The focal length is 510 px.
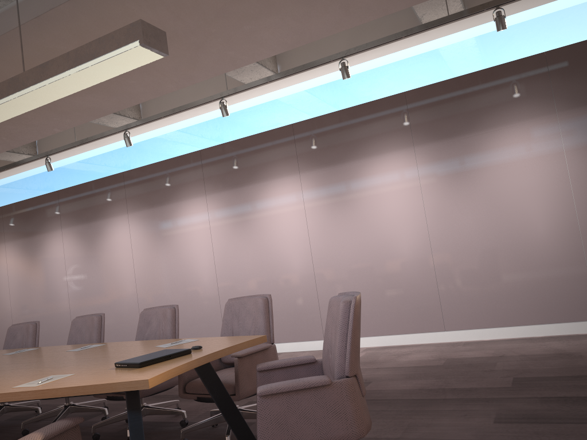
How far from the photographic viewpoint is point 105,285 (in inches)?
330

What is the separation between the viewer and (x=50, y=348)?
4.16 m

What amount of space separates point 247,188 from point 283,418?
203 inches

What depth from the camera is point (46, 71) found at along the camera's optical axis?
301 centimetres

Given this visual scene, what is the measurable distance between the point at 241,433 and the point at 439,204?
12.9 feet

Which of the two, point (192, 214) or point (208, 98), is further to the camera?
point (192, 214)

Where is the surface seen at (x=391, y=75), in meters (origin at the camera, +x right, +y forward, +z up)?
(1.27, 6.62, 1.89)

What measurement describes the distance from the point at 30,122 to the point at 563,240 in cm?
590

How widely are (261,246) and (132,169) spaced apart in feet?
8.71

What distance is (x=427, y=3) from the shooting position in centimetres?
556

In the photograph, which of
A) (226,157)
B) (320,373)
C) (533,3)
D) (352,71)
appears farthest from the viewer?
(226,157)

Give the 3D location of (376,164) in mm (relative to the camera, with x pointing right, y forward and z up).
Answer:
(1035, 6352, 691)

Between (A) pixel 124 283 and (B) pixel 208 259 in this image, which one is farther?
(A) pixel 124 283

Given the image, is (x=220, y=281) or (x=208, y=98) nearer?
(x=208, y=98)

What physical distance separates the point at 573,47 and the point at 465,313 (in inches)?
122

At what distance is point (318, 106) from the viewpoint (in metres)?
7.08

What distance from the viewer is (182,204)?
7694 millimetres

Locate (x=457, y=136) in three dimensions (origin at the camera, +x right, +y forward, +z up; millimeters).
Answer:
(1907, 5922, 972)

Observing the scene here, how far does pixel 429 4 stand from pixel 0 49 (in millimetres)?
4236

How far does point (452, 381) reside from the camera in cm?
422

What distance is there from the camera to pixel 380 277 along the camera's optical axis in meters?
6.30

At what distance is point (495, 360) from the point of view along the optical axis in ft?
15.5

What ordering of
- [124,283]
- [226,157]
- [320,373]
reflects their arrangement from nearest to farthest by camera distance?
[320,373], [226,157], [124,283]
